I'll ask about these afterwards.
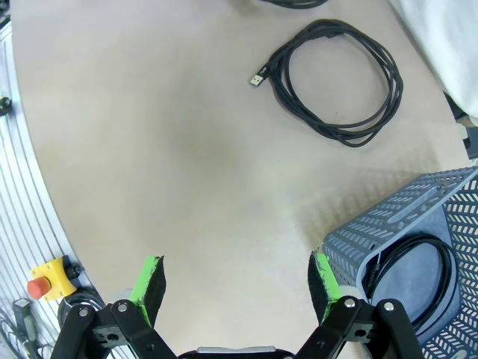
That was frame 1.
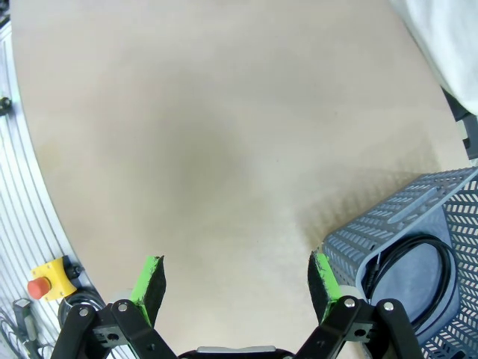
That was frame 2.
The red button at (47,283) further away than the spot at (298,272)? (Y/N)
Y
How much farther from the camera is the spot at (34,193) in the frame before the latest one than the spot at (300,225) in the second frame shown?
13.4 cm
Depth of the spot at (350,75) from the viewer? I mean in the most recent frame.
31.8 cm
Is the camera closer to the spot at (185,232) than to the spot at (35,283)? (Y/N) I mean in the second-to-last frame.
Y
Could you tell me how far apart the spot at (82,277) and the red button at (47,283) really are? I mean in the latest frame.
7.9 cm
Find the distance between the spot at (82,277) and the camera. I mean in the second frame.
45.6 cm
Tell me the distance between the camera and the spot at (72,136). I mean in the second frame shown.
31.2 cm
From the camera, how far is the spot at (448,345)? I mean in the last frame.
29.2 cm
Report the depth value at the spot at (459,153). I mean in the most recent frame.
32.4 cm
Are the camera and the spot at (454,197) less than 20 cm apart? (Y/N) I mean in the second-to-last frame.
N
